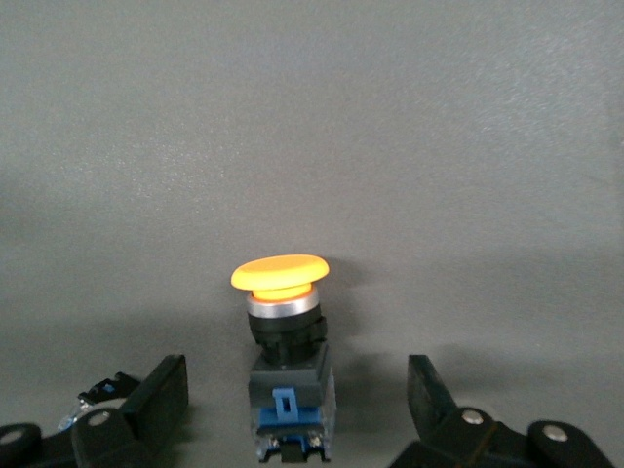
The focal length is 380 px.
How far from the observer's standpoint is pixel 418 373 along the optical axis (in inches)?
5.21

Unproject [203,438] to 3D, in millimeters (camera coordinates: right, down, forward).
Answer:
(-57, 103, 190)

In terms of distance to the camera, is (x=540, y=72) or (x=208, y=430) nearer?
(x=540, y=72)

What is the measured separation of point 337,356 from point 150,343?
0.095 meters

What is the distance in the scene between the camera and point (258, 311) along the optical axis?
0.500 feet

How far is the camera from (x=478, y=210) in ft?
0.554

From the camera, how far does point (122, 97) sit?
0.608 feet

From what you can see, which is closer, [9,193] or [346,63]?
[346,63]

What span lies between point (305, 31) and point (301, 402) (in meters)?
0.161

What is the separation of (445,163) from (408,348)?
0.087 metres

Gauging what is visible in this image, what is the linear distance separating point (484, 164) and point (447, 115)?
1.08 inches

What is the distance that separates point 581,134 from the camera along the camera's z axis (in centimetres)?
16.2

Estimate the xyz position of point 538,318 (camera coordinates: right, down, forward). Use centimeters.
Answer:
(10.1, 3.7, 16.8)

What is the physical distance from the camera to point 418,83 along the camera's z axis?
0.169 meters

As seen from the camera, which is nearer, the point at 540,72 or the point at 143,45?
the point at 540,72

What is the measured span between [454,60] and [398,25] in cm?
3.0

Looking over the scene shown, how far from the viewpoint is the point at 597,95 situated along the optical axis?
0.526 ft

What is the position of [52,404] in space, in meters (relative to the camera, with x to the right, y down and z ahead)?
(-0.140, 0.090, 0.199)

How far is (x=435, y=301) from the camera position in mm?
173

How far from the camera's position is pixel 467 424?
0.331 ft

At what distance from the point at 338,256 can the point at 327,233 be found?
12mm
